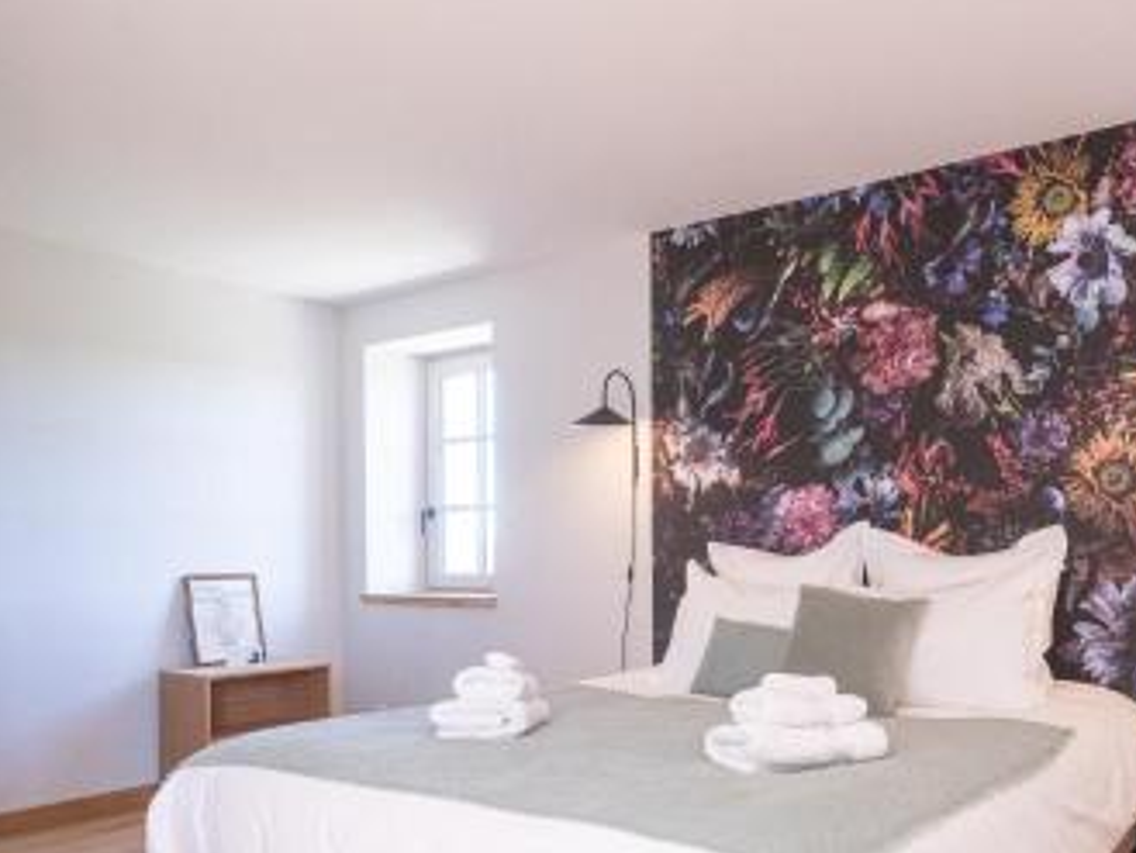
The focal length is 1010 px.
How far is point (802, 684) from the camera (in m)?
2.070
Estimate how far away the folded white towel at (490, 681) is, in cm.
241.4
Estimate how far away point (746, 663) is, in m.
3.002
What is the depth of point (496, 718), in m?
2.359
